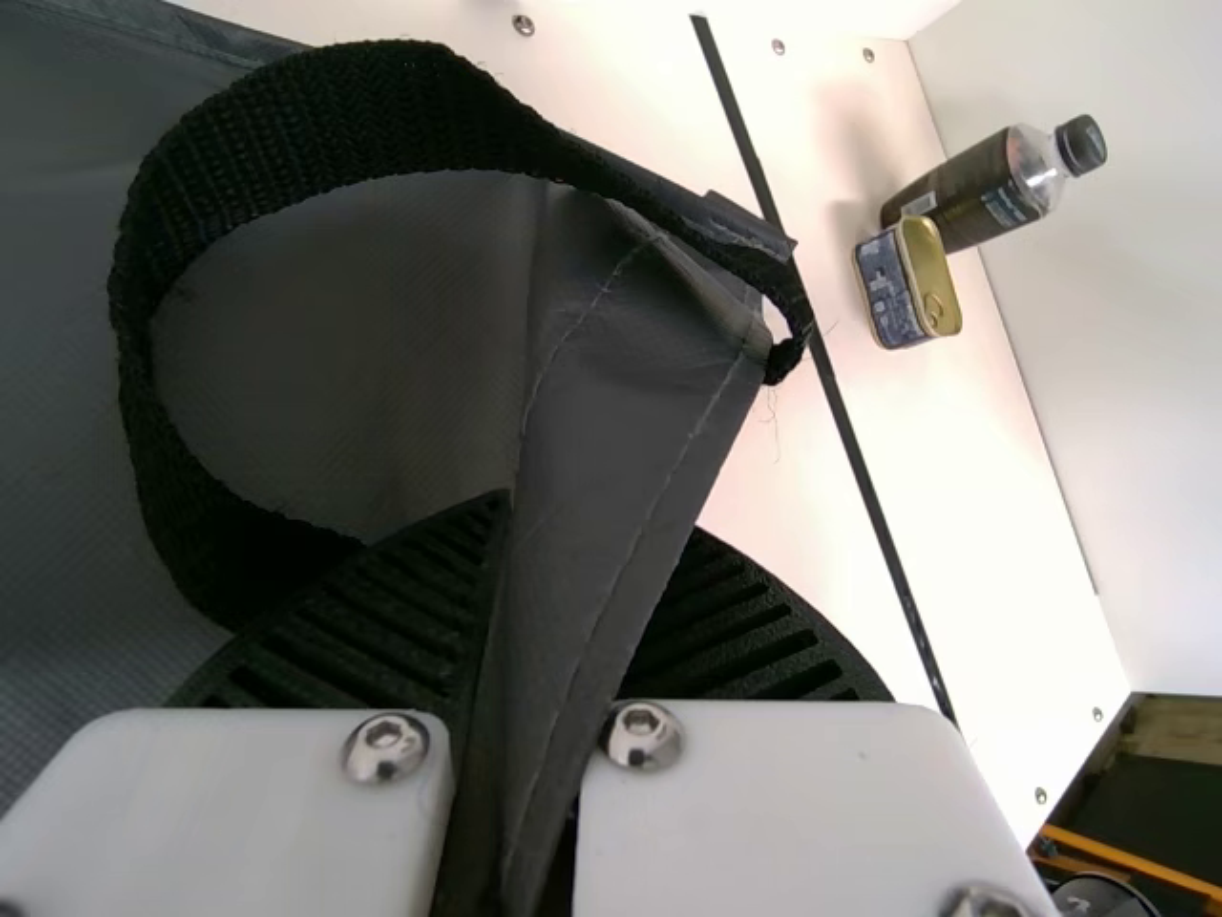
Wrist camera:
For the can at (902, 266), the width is 2.8 inches.
